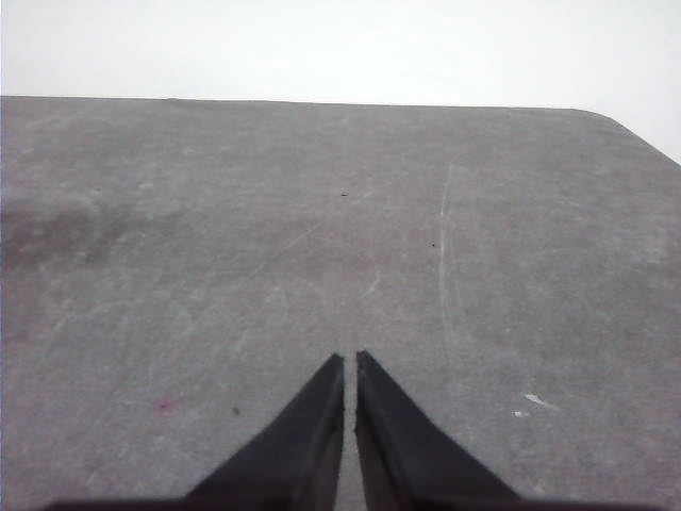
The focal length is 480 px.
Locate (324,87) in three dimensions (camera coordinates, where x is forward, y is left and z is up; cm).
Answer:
(67.9, 3.6, 23.4)

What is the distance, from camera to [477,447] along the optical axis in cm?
23.3

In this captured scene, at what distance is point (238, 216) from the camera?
1.349 feet

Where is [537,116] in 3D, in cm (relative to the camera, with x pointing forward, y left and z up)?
(67.4, -26.2, 19.2)

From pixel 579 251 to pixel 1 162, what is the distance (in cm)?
54.8

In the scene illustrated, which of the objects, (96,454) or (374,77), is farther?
(374,77)

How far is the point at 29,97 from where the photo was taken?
0.67 m

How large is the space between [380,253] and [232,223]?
128mm

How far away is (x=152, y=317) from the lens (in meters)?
0.30

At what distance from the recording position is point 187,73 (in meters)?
0.67

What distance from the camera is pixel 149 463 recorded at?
220 mm

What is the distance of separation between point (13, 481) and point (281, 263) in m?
0.20

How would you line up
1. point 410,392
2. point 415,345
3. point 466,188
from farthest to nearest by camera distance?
point 466,188 > point 415,345 > point 410,392

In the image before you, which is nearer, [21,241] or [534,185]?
[21,241]

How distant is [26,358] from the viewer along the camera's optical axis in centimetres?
27.0

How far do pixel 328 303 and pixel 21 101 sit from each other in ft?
1.95

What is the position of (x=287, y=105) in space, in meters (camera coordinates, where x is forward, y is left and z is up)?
(0.677, 0.087, 0.208)

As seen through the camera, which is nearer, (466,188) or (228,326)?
(228,326)

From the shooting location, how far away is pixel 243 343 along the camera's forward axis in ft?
0.94

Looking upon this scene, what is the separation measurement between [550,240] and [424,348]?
176 millimetres

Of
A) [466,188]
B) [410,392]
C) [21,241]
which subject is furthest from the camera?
[466,188]

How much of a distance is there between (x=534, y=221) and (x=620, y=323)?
0.13 metres

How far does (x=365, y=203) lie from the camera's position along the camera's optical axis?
0.44 m
